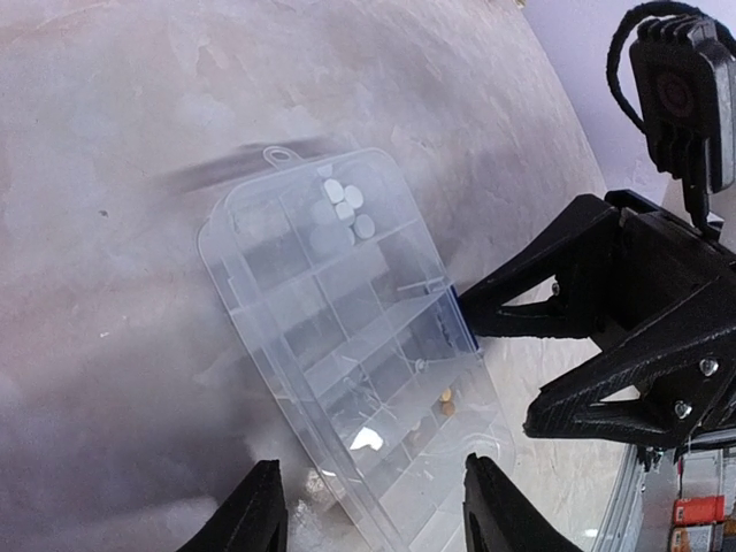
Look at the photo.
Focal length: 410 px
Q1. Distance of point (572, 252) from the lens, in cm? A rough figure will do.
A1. 15 cm

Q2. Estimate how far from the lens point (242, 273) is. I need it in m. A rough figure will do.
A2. 0.11 m

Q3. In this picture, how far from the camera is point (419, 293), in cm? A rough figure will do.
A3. 15 cm

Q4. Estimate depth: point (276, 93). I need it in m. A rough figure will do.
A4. 0.13 m

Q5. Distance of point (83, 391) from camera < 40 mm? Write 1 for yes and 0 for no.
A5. 0

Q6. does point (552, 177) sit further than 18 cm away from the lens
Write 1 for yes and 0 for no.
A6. 1

